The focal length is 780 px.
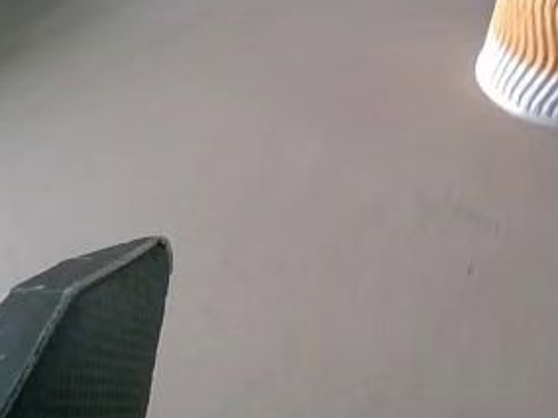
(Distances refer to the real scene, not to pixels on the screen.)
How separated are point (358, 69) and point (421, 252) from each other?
0.105 meters

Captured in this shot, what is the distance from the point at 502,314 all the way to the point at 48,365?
0.535 feet

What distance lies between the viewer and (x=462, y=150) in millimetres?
268

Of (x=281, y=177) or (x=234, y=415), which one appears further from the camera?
(x=281, y=177)

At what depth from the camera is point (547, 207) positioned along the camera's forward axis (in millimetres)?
245

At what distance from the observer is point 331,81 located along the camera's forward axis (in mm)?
301

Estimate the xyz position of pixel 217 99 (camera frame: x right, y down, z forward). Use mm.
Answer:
(-22, -41, 294)

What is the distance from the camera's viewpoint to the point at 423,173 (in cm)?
25.9

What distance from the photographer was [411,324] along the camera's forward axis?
210 millimetres

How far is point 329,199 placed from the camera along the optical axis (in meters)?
0.249

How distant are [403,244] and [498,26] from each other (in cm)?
9.6

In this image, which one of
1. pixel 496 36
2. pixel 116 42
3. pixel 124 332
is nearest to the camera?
pixel 124 332

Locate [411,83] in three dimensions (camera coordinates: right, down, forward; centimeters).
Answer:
(5.2, -4.9, 30.1)

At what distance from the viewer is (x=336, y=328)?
8.26 inches

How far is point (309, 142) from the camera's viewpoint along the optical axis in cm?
27.3

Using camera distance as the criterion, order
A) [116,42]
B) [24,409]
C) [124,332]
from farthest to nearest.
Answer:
1. [116,42]
2. [124,332]
3. [24,409]

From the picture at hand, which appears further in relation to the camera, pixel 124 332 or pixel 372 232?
pixel 372 232

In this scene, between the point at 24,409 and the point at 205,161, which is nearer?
the point at 24,409

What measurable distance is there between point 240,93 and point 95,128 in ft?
0.177

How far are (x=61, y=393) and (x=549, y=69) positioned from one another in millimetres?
227

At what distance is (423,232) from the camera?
9.32 inches

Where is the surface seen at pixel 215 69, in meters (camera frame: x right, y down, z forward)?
(-0.024, -0.055, 0.309)
